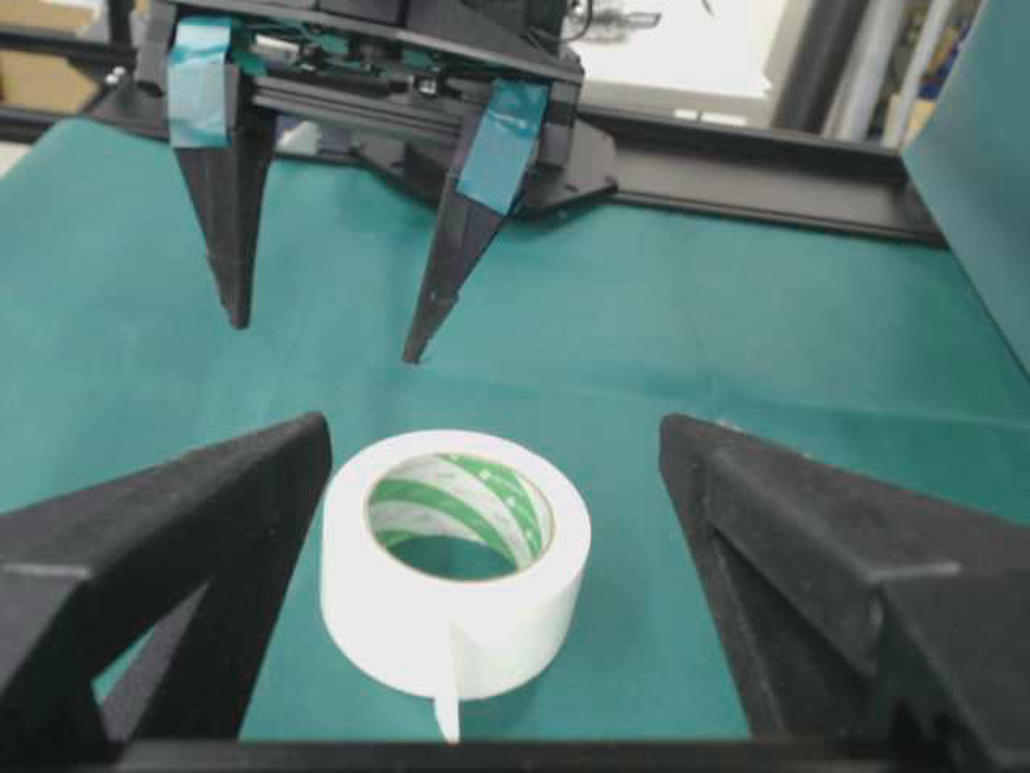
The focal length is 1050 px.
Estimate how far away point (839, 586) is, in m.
0.090
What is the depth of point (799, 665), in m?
0.118
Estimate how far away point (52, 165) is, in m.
0.752
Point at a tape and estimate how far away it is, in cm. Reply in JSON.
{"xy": [444, 640], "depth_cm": 39.0}
